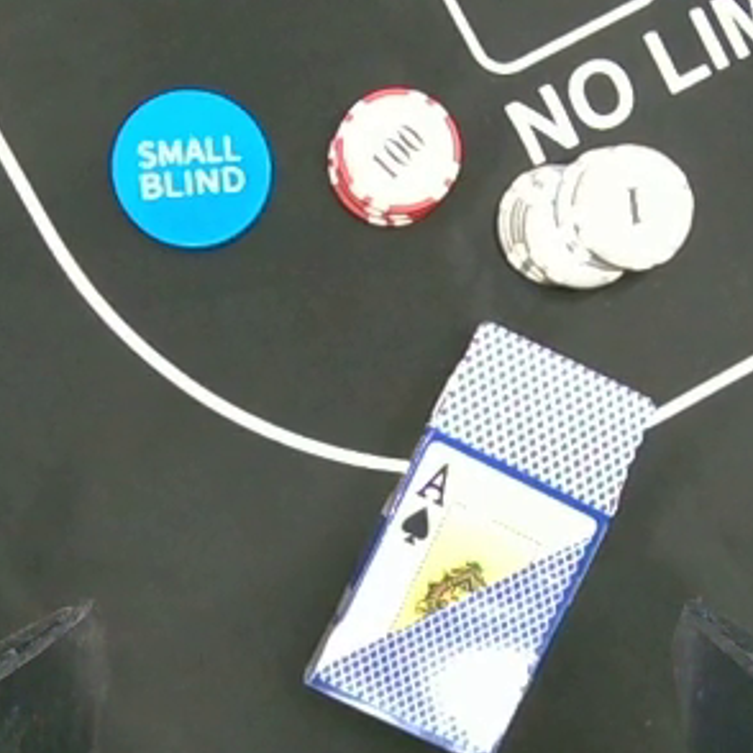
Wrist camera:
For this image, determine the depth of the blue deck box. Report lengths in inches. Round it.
Approx. 13 inches.
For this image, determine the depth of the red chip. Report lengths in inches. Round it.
Approx. 13 inches.
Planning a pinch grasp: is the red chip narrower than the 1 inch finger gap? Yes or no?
No.
